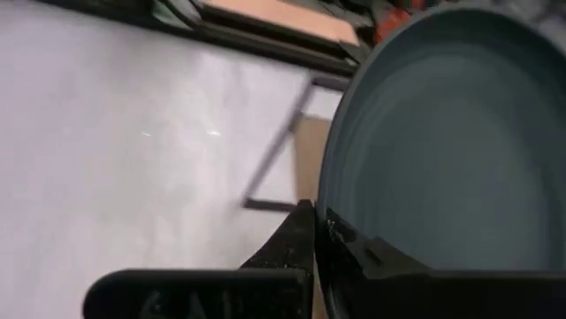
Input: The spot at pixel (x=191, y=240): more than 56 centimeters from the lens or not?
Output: no
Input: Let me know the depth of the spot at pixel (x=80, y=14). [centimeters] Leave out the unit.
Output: 36
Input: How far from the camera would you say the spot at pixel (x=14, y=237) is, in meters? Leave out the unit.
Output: 0.22
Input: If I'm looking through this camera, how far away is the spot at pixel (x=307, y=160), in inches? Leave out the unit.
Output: 7
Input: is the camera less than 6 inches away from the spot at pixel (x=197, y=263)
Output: no
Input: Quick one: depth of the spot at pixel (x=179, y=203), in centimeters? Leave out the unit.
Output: 28
